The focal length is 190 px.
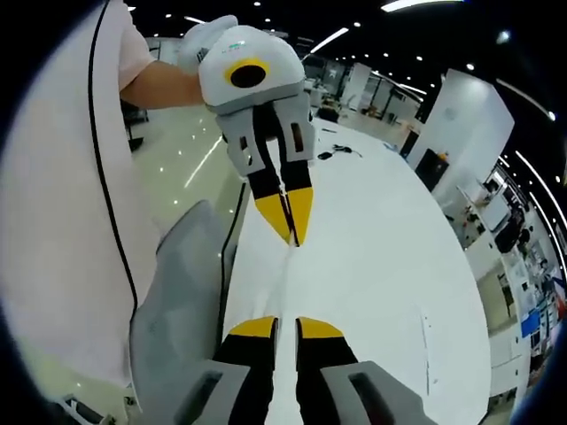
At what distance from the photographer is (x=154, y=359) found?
0.583 ft

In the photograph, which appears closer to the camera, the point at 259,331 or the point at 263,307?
the point at 259,331

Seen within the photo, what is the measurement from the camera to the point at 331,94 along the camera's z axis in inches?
198.51

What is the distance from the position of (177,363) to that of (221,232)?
0.309 metres

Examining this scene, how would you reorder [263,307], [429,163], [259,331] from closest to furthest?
1. [259,331]
2. [263,307]
3. [429,163]

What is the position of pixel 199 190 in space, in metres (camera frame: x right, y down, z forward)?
(-1.013, -0.453, 2.045)

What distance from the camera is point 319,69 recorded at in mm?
4500

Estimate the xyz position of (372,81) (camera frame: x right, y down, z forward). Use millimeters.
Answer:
(2988, -4990, 4343)

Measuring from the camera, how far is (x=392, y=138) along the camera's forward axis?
444.4cm

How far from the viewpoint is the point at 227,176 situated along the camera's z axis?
2.323 meters

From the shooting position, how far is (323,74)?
4.614 metres

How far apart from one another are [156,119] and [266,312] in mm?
5153

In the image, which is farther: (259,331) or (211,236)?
(211,236)

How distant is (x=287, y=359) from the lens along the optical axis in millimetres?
322

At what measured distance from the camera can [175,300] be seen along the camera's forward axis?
280 mm

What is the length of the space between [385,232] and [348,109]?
663.7cm

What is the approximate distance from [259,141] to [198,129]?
3.930m
